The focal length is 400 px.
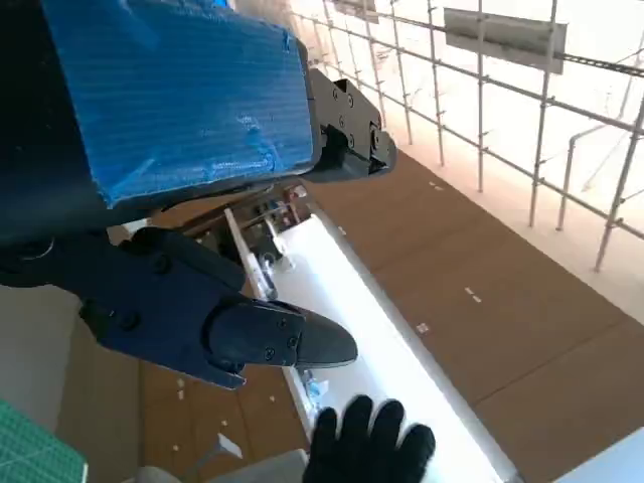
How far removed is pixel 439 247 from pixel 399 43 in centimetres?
226.6

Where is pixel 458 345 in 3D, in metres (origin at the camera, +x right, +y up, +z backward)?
(0.629, -0.466, -1.800)

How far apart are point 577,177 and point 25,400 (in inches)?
123.04

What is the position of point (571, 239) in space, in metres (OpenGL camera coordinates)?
(1.600, 0.025, -2.502)

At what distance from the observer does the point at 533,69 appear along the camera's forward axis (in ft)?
8.162

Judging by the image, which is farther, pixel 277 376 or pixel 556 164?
pixel 556 164

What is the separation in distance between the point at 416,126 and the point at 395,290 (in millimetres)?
2208

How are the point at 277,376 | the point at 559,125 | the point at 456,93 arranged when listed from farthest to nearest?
the point at 456,93 > the point at 559,125 > the point at 277,376

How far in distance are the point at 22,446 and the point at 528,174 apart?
9.957ft

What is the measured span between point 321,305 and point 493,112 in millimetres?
1921

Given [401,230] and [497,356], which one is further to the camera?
[401,230]

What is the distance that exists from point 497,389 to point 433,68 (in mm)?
2647

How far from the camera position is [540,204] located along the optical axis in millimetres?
2779

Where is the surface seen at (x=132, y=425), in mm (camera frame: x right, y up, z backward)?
(-947, -911, -1965)

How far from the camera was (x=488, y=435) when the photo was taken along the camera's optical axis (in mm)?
1503

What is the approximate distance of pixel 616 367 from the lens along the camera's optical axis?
5.013 ft

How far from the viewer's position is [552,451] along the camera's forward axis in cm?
139.6

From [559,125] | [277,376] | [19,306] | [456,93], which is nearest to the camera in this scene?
[19,306]

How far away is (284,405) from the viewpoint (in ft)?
6.260

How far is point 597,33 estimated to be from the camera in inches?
84.09

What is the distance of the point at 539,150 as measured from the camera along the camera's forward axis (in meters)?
2.621

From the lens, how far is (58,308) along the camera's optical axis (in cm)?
186.0

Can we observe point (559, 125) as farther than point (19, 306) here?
Yes
